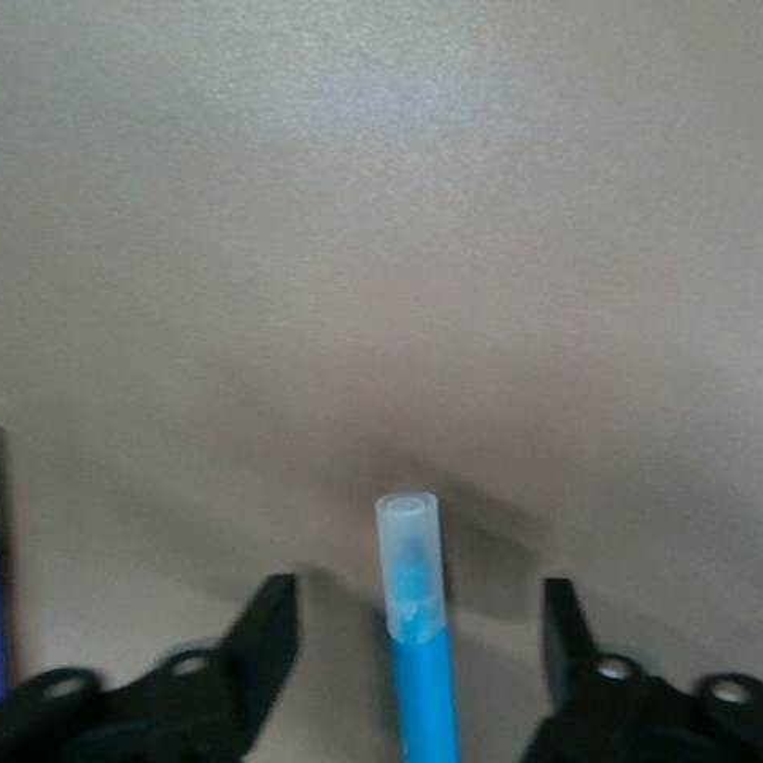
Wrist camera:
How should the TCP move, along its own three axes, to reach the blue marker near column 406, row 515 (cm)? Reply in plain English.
The hand-frame displacement from the fingertips to the blue marker near column 406, row 515 is 0.4 cm to the left, 2.7 cm up and 0.5 cm back.
